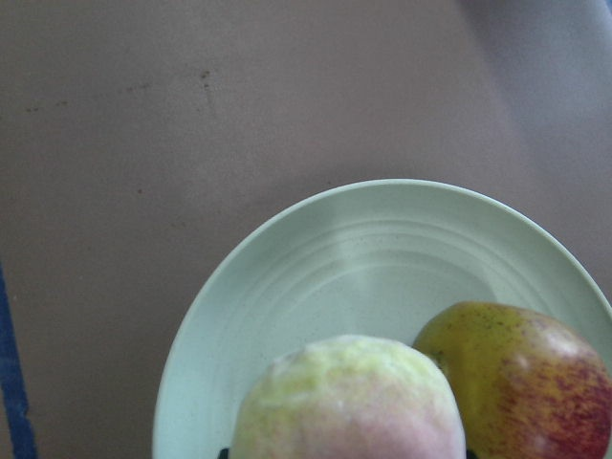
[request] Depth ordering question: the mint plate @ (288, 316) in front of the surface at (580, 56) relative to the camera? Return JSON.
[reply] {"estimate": true}
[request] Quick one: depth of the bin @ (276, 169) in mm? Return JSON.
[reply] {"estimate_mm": null}
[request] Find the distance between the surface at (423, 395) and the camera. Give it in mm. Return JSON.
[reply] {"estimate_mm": 138}
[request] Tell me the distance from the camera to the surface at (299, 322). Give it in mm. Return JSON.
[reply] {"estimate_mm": 220}
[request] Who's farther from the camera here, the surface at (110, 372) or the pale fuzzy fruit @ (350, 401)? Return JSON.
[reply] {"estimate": "surface at (110, 372)"}
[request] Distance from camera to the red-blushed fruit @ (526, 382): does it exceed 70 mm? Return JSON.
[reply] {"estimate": true}
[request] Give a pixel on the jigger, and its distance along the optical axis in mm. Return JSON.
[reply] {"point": null, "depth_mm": null}
